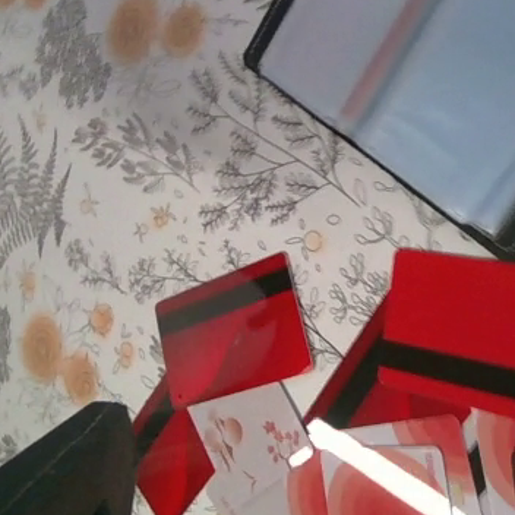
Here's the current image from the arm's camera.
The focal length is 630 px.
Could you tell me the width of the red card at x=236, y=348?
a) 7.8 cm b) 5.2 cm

b

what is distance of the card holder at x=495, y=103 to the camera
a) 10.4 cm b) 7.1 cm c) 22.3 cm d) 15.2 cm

c

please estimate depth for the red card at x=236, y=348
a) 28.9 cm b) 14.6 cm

a

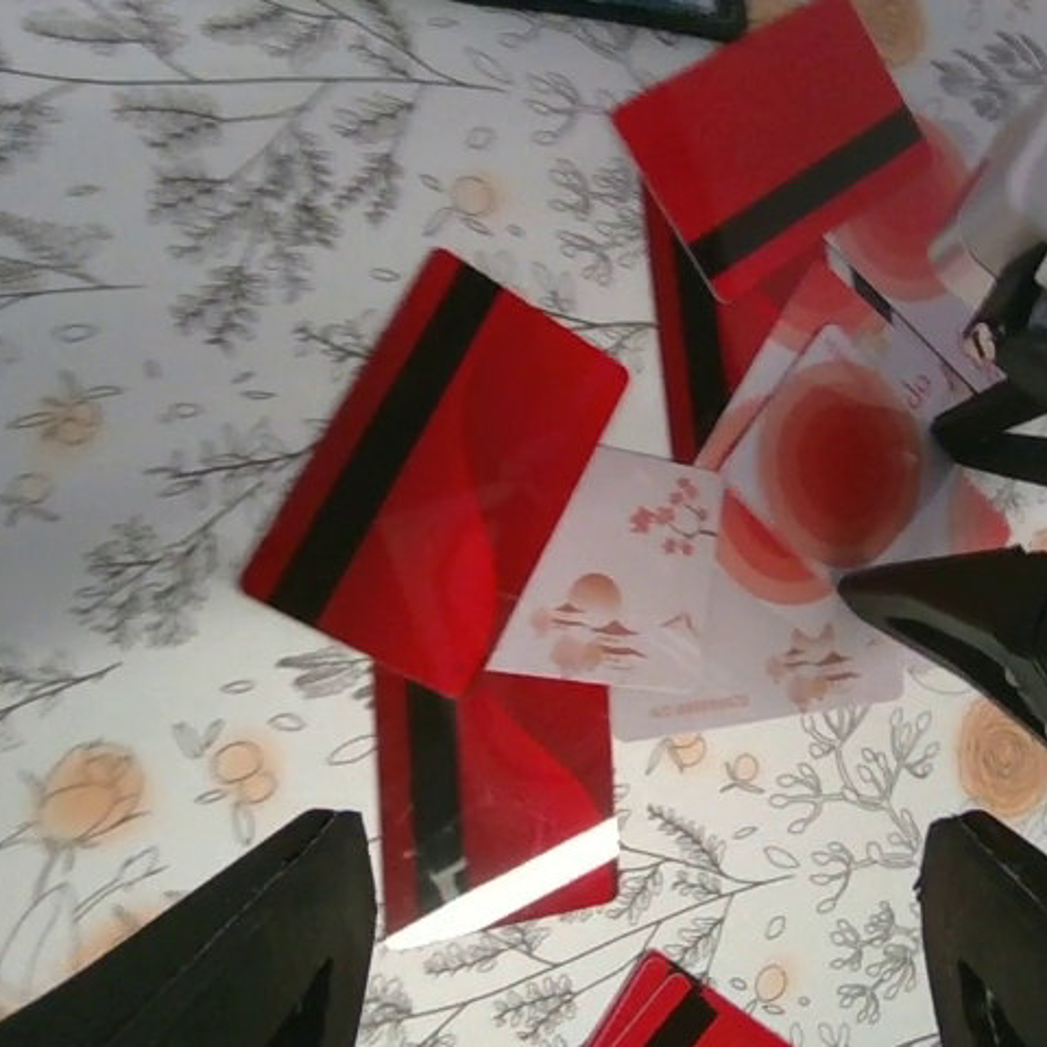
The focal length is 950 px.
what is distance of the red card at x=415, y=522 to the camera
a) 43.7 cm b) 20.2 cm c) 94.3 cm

b

